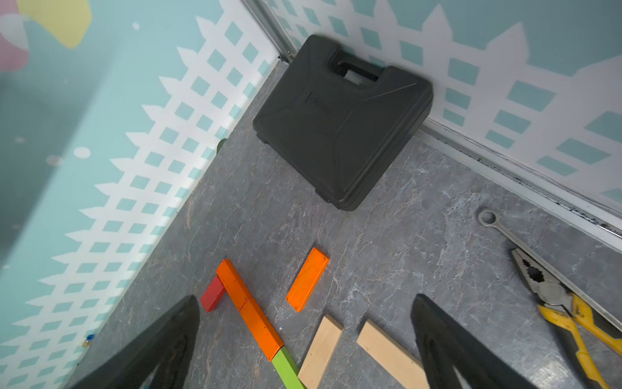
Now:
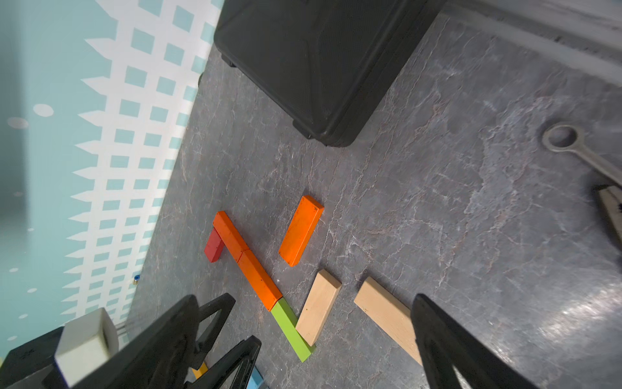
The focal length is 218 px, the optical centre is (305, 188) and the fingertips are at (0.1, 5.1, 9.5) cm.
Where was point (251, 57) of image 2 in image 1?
[285, 140]
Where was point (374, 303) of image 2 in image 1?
[375, 341]
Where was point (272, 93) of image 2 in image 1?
[300, 167]
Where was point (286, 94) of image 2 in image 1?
[313, 170]
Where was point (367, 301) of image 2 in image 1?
[368, 340]
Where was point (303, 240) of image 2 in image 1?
[311, 287]
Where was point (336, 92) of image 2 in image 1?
[352, 174]
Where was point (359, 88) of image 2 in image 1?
[367, 174]
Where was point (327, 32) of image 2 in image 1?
[347, 136]
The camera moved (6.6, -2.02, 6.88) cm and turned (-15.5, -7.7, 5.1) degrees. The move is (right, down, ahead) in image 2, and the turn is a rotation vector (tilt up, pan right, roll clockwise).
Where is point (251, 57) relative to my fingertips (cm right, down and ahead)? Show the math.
Match in image 1: (285, 140)
Lens distortion: small
Corrected for the turn = (285, 140) rotated by (15.5, 7.7, -5.1) degrees = (307, 74)
Disparity in x = 307 - 251 = 56 px
Pixels from centre = 307 - 305 = 2 px
Depth = (focal length * move right - pixels from centre * move ahead) / disparity = (218 * 6.6 - 2 * 6.88) / 56 = (1438.8 - 13.76) / 56 = 1425.04 / 56 = 25.4 cm
Right of the camera ~ -6.4 cm
Down from the camera ~ -14.2 cm
Offset = (right, down, depth) - fingertips = (-6.4, -14.2, 25.4) - (0.1, 5.1, 9.5) = (-6.5, -19.3, 15.9) cm
Between the fingers? no
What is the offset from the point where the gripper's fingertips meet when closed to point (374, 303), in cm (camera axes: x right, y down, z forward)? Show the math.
Match in image 1: (375, 341)
Lens distortion: small, but non-square pixels can throw off triangulation
Depth ~ 22.8 cm
Right of the camera ~ 7.2 cm
Down from the camera ~ 11.3 cm
Offset = (right, down, depth) - fingertips = (7.2, 11.3, 22.8) - (0.1, 5.1, 9.5) = (7.1, 6.2, 13.3) cm
Between the fingers? no
